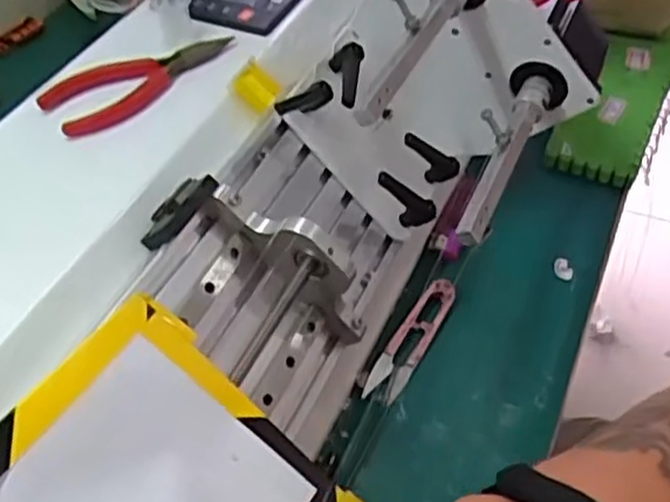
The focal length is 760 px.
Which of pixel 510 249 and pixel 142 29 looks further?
pixel 510 249

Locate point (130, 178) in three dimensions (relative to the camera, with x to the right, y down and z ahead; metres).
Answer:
(-0.112, -0.040, 0.423)

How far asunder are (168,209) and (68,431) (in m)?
0.124

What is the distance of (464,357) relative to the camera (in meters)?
0.493

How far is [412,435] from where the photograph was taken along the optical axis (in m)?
0.458

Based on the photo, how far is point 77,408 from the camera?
12.40 inches

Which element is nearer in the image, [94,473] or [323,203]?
[94,473]

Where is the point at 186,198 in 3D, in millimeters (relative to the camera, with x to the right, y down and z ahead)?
(-74, -26, 387)

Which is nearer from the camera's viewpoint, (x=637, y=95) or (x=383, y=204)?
(x=383, y=204)

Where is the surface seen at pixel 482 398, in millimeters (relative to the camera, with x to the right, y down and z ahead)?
(92, 91, 475)

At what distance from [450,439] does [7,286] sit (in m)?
0.259

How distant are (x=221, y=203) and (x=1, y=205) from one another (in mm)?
114

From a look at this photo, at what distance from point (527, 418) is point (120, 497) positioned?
25.0cm

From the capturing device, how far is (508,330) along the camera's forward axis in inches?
20.18

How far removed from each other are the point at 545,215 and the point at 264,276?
25.5 centimetres

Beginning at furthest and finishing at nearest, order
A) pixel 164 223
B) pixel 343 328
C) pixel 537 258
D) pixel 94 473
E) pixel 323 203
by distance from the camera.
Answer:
pixel 537 258
pixel 323 203
pixel 343 328
pixel 164 223
pixel 94 473

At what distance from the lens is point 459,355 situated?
493 mm

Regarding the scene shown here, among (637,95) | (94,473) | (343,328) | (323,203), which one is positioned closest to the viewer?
(94,473)

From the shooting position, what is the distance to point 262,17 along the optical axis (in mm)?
513

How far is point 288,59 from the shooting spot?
1.575 feet

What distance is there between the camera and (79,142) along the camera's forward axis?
17.21 inches

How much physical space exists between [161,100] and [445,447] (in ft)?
0.874

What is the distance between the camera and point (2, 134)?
1.436ft
